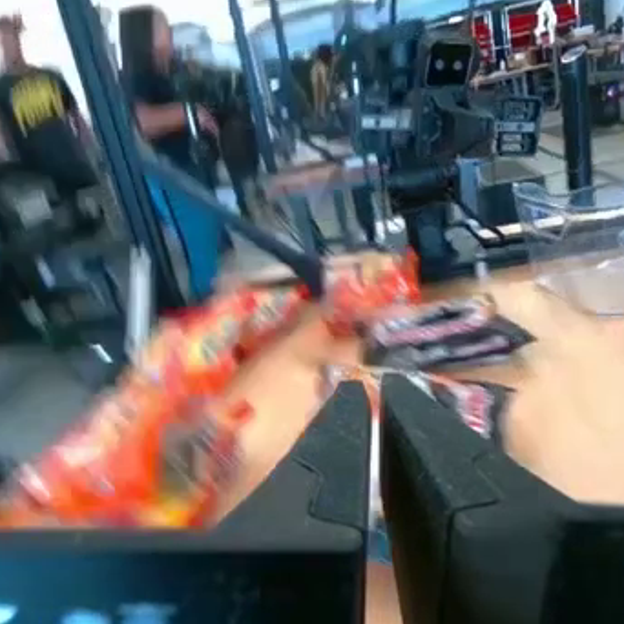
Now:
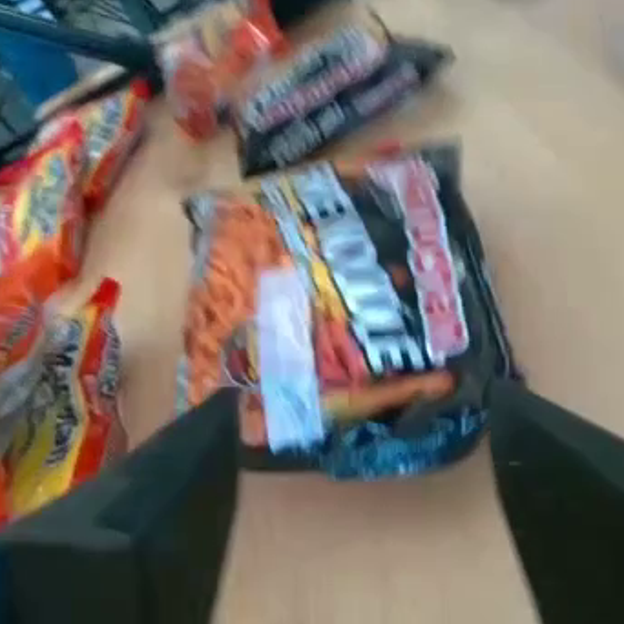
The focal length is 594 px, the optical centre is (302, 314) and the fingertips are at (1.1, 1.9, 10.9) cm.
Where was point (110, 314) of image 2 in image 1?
[241, 427]
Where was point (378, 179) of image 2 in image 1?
[452, 390]
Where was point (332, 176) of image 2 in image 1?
[424, 380]
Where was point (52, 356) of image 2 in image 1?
[196, 438]
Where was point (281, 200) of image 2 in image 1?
[387, 383]
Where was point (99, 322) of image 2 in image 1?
[233, 429]
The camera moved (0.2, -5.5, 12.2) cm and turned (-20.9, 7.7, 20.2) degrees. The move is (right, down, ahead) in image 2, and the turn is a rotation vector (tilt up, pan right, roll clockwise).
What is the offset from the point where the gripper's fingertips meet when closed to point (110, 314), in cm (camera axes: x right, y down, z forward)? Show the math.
In image 1: (241, 427)
Lens distortion: small
With the camera's turn undone = (241, 427) rotated by (20.9, -7.7, -20.2) degrees = (166, 241)
Shift in y = 241 - 314 = -73 px
Pixels from centre = 241 - 314 = -73 px
Depth = (focal length * move down - pixels from centre * move ahead) / shift = (594 * (-5.5) - (-73) * 12.2) / (-73) = (-3267 - (-890.6)) / (-73) = -2376.4 / (-73) = 32.6 cm
Right of the camera = (x - centre x) * depth / focal length = (110 - 302) * 32.6 / 594 = -10.5 cm
Down from the camera = (y - centre y) * depth / focal length = (314 - 314) * 32.6 / 594 = 0.0 cm
Offset = (right, down, depth) - fingertips = (-10.5, 0.0, 32.6) - (1.1, 1.9, 10.9) = (-11.6, -1.9, 21.7) cm
Between the fingers? no
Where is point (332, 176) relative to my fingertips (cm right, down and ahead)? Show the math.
In image 1: (424, 380)
Lens distortion: small
With the camera's turn undone = (424, 380) rotated by (20.9, -7.7, -20.2) degrees = (323, 131)
Shift in y = 131 - 176 = -45 px
Pixels from centre = 131 - 314 = -183 px
Depth = (focal length * move down - pixels from centre * move ahead) / shift = (594 * (-5.5) - (-183) * 12.2) / (-45) = (-3267 - (-2232.6)) / (-45) = -1034.4 / (-45) = 23.0 cm
Right of the camera = (x - centre x) * depth / focal length = (332 - 302) * 23.0 / 594 = 1.2 cm
Down from the camera = (y - centre y) * depth / focal length = (176 - 314) * 23.0 / 594 = -5.3 cm
Offset = (right, down, depth) - fingertips = (1.2, -5.3, 23.0) - (1.1, 1.9, 10.9) = (0.1, -7.2, 12.1) cm
Between the fingers? no
